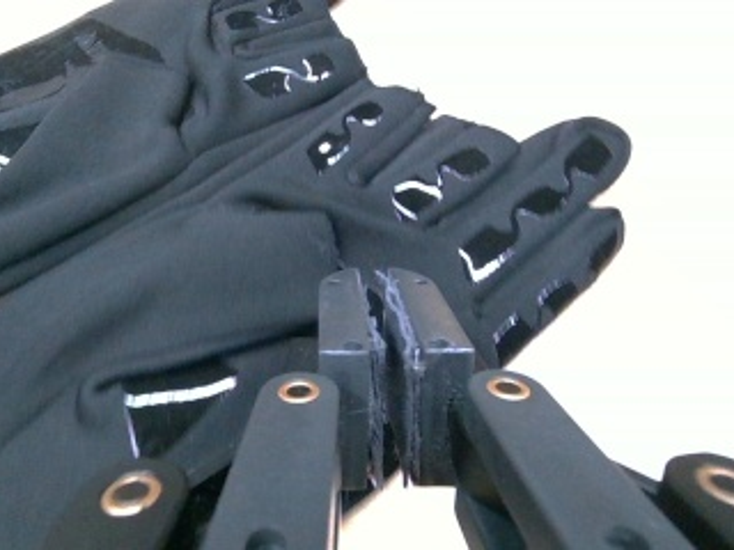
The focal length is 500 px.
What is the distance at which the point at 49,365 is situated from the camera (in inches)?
4.45

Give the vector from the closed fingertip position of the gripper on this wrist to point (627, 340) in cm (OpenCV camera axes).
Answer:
(7.5, 1.3, 3.8)

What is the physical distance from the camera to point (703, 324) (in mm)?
155

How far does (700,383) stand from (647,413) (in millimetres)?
19

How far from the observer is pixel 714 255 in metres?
0.17

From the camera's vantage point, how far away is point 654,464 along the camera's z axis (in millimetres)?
126

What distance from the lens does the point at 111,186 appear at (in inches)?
5.75

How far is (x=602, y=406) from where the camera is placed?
138mm

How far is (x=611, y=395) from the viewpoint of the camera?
0.14 metres

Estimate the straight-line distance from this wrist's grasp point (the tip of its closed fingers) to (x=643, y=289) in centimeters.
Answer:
9.6

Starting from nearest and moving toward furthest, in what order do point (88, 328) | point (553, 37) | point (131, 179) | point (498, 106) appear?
point (88, 328), point (131, 179), point (498, 106), point (553, 37)

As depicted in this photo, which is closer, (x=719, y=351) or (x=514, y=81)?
(x=719, y=351)

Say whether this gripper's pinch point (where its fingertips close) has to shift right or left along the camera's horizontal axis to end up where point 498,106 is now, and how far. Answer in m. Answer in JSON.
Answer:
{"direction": "right", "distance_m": 0.049}

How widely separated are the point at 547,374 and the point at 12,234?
5.94 inches

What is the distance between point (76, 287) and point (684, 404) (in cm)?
16.9

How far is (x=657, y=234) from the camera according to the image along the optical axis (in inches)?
6.66

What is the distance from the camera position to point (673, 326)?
15.4cm

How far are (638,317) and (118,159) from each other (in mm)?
169

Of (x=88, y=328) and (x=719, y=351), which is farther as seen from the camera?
(x=719, y=351)

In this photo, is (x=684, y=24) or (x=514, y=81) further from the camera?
(x=684, y=24)

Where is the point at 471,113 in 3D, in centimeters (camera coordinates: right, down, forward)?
(3.9, -6.1, 19.0)

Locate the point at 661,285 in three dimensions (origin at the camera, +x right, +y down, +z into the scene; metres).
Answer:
(0.091, 0.003, 0.161)

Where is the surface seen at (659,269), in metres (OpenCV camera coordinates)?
(0.091, -0.002, 0.163)

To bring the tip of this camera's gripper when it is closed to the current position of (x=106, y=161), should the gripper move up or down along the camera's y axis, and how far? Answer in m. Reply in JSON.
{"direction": "up", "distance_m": 0.043}

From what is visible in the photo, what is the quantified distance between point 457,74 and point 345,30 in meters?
0.05

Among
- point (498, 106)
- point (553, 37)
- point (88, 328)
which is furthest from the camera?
point (553, 37)

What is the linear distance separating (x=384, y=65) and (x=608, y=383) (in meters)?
0.14
